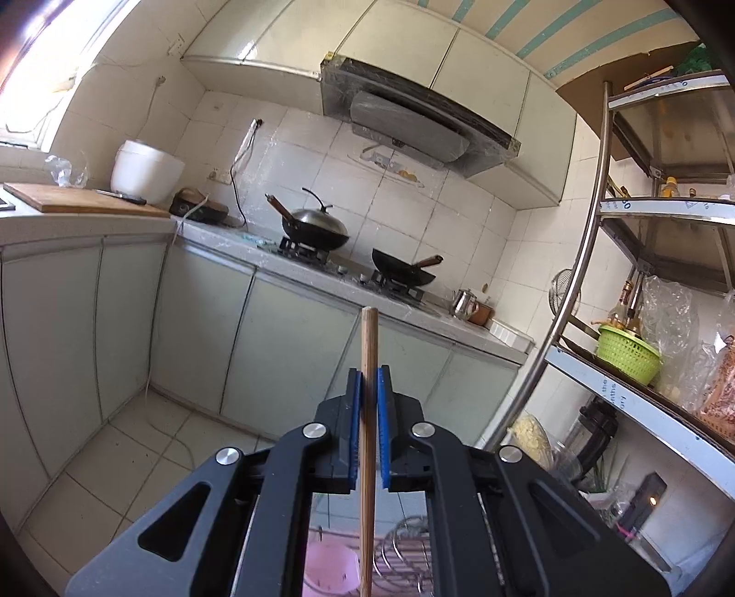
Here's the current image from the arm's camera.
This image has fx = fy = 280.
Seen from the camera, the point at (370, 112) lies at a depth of 116.2 cm.
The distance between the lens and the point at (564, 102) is 103.3 cm.
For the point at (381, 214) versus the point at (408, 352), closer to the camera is the point at (408, 352).
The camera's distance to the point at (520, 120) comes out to 104.4 cm.
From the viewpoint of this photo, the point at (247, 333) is 97.0 cm away.
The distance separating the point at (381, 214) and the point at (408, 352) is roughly 80.5 cm.
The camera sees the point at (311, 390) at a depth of 104.8 cm.
